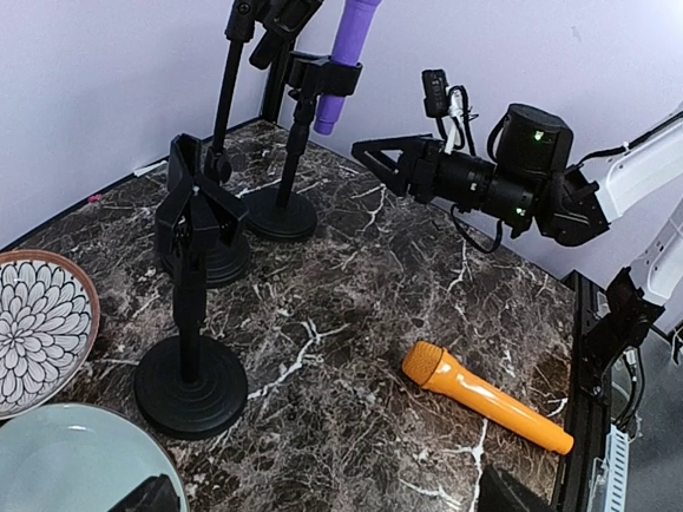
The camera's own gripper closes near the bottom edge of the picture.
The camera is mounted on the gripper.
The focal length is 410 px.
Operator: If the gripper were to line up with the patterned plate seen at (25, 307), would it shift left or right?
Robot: left
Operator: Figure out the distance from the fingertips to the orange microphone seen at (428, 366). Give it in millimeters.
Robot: 328
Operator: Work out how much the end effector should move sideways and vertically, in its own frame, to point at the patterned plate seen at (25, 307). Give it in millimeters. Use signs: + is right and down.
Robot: -320, 81
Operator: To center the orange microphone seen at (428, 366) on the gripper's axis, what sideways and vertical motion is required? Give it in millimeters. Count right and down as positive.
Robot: 109, 152
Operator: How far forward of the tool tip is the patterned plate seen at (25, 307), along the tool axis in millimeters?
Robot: 253
